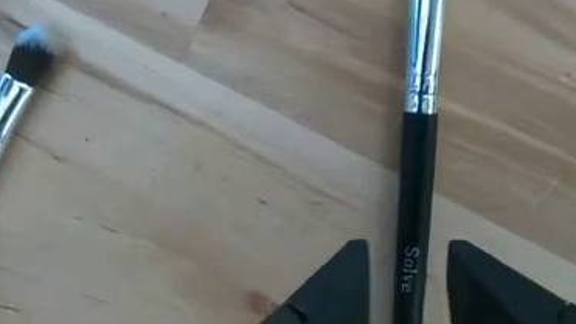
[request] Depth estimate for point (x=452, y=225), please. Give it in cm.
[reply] 12.0
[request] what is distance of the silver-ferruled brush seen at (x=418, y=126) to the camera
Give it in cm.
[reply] 11.3
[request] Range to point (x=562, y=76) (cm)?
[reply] 11.0
